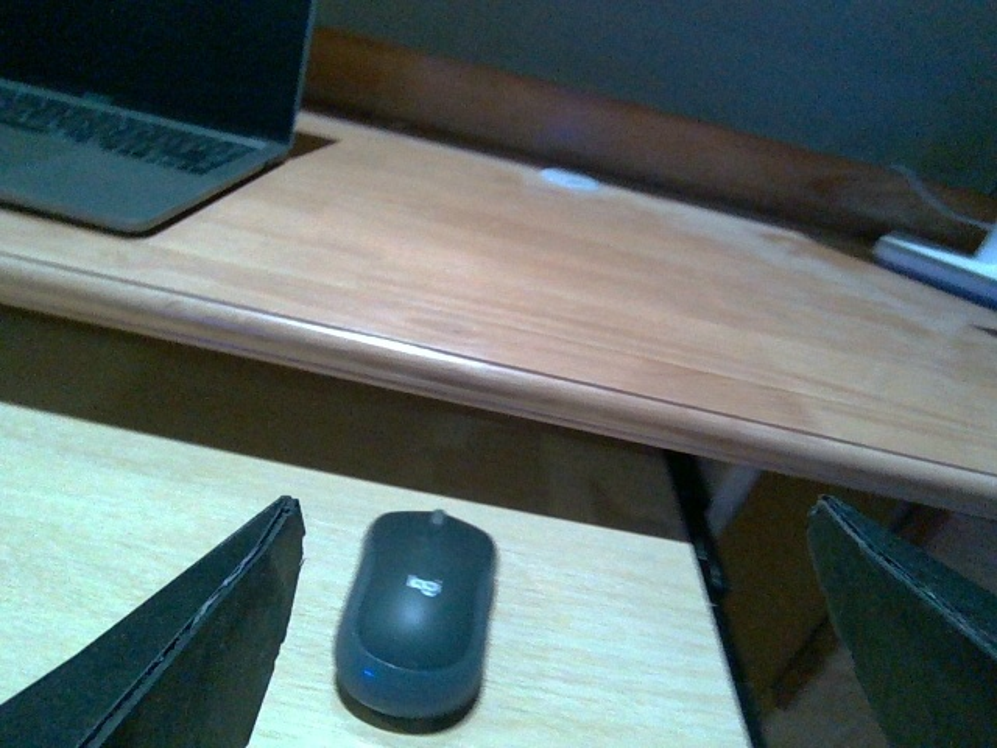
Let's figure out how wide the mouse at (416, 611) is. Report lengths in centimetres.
About 5.2 centimetres.
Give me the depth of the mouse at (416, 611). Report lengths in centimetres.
About 21.5 centimetres.
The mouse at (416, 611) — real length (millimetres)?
About 81 millimetres.
